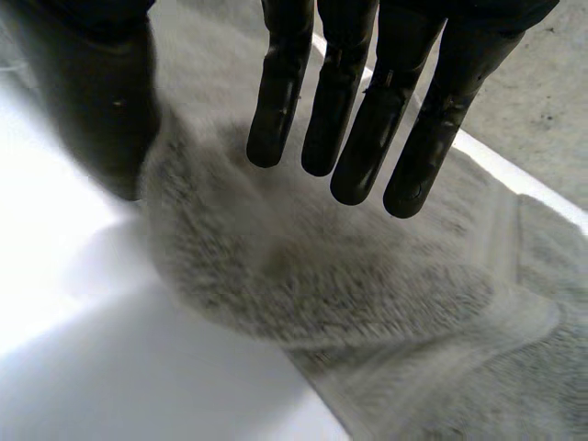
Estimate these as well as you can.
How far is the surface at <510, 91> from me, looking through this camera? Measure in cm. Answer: Its depth is about 54.0 cm.
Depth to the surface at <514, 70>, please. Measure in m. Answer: Estimated at 0.530 m.
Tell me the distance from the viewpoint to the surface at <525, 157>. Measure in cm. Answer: Roughly 55.0 cm.
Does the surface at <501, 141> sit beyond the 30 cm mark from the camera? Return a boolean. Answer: true
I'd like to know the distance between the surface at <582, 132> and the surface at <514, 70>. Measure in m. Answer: It comes to 0.129 m.
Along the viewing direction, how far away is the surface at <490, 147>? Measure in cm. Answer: About 57.4 cm.
